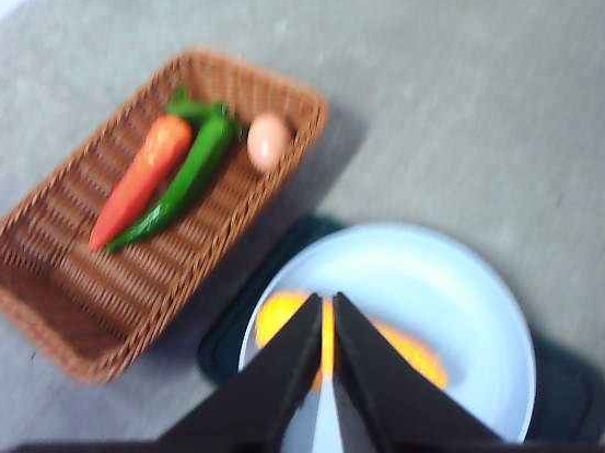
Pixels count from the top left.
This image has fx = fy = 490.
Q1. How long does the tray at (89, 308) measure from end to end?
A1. Maybe 28.8 centimetres.

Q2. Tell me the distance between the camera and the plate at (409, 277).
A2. 39.1 centimetres from the camera.

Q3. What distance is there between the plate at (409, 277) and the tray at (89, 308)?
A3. 26.8 centimetres or so.

